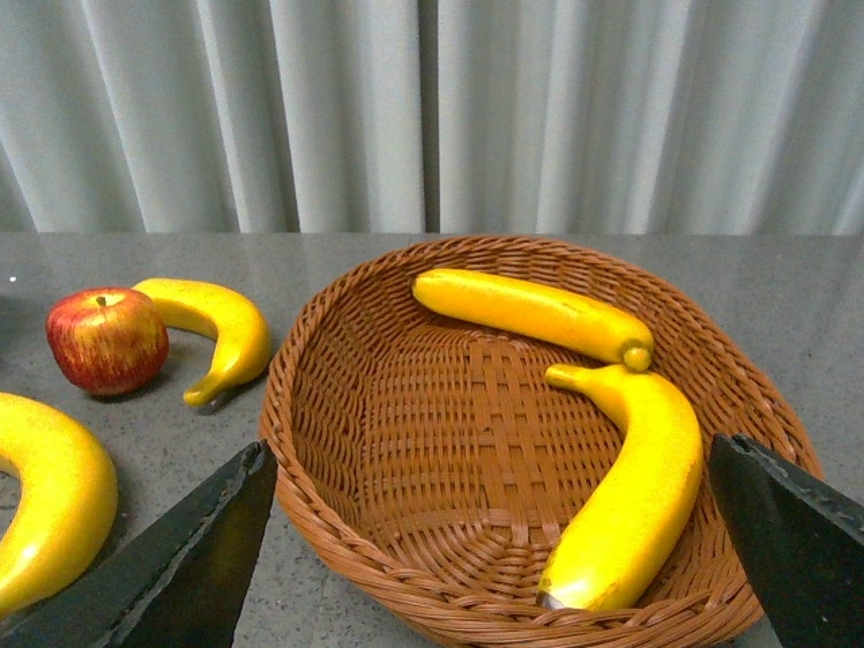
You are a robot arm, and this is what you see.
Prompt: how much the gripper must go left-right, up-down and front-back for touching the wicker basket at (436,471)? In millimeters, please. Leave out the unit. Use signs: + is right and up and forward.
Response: (-6, -144, +140)

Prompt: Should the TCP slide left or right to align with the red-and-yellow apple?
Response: left

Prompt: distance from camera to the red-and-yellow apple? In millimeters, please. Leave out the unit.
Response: 341

